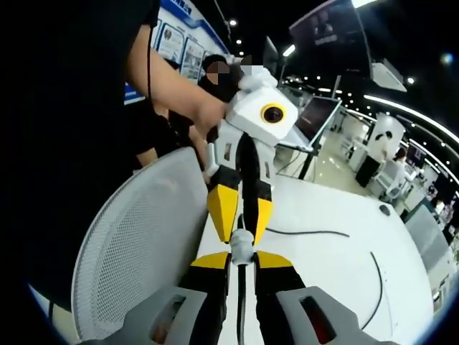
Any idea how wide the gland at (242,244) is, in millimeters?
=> 18 mm
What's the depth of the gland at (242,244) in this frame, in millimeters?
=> 114 mm
